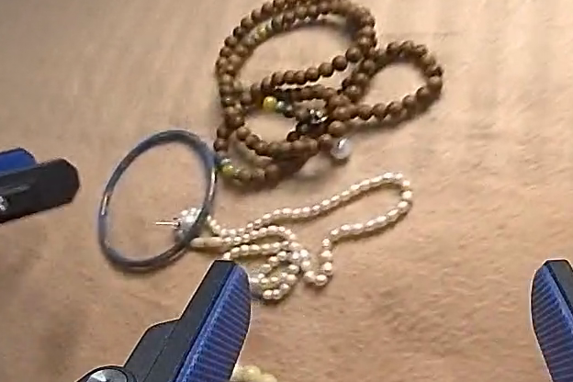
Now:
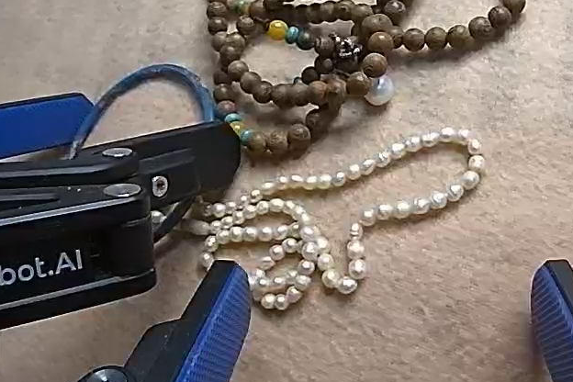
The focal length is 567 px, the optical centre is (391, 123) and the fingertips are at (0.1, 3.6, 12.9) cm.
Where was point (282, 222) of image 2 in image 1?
[276, 240]
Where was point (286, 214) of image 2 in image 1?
[279, 235]
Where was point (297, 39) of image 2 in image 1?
[283, 110]
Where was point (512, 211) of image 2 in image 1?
[430, 227]
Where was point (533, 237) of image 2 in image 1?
[444, 243]
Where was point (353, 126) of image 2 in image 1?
[324, 173]
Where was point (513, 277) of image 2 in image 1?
[430, 271]
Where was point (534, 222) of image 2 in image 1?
[445, 233]
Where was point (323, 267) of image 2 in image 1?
[305, 269]
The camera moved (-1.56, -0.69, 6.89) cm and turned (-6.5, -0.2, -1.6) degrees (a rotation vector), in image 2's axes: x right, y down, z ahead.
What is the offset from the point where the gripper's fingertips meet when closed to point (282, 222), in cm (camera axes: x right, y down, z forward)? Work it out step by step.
Same point in image 1: (276, 240)
Lens distortion: small
Corrected for the turn = (276, 240) rotated by (6.5, 0.2, 1.6) degrees = (278, 171)
Shift in y = 171 − 222 = -51 px
Pixels from centre = 171 − 123 = 48 px
Depth = (focal length × move down − pixels from centre × move ahead) ÷ shift = (567 × (-0.69) − 48 × 6.89) ÷ (-51) = (-391.23 − 330.72) ÷ (-51) = -721.95 ÷ (-51) = 14.2 cm
Right of the camera = (x − centre x) × depth ÷ focal length = (282 − 391) × 14.2 ÷ 567 = -2.7 cm
Down from the camera = (y − centre y) × depth ÷ focal length = (222 − 123) × 14.2 ÷ 567 = 2.5 cm
From the fingertips = (right, down, depth) − fingertips = (-2.7, 2.5, 14.2) − (0.1, 3.6, 12.9) = (-2.8, -1.1, 1.3) cm
Between the fingers? no
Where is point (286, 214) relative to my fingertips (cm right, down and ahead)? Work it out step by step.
Same point in image 1: (279, 235)
Lens distortion: small
Corrected for the turn = (279, 235) rotated by (6.5, 0.2, 1.6) degrees = (281, 166)
Shift in y = 166 − 214 = -48 px
Pixels from centre = 166 − 123 = 43 px
Depth = (focal length × move down − pixels from centre × move ahead) ÷ shift = (567 × (-0.69) − 43 × 6.89) ÷ (-48) = (-391.23 − 296.27) ÷ (-48) = -687.5 ÷ (-48) = 14.3 cm
Right of the camera = (x − centre x) × depth ÷ focal length = (286 − 391) × 14.3 ÷ 567 = -2.6 cm
Down from the camera = (y − centre y) × depth ÷ focal length = (214 − 123) × 14.3 ÷ 567 = 2.3 cm
From the fingertips = (right, down, depth) − fingertips = (-2.6, 2.3, 14.3) − (0.1, 3.6, 12.9) = (-2.7, -1.3, 1.4) cm
Between the fingers? no
